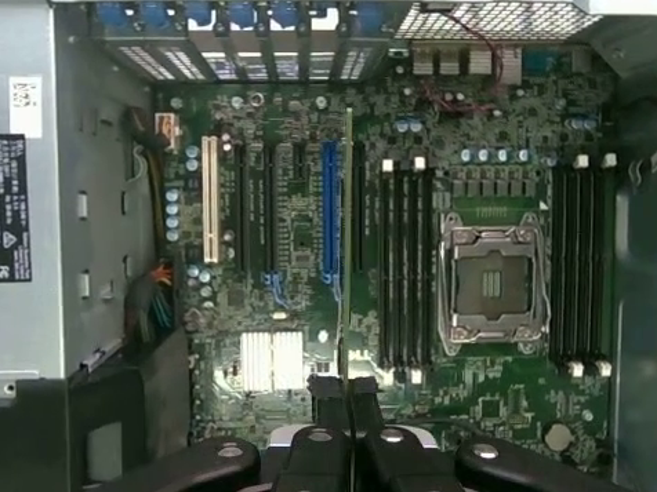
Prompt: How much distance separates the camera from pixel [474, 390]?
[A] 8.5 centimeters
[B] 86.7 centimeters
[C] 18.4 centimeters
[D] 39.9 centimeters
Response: [D]

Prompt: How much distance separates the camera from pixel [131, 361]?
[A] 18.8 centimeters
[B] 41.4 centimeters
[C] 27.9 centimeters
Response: [C]

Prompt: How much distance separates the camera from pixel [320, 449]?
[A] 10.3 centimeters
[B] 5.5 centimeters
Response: [A]

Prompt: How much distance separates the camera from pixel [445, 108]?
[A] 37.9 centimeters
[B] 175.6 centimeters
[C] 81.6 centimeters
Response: [A]

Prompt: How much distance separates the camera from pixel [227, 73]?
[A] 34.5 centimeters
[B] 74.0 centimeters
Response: [A]

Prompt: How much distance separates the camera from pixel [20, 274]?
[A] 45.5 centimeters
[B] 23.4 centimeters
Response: [B]

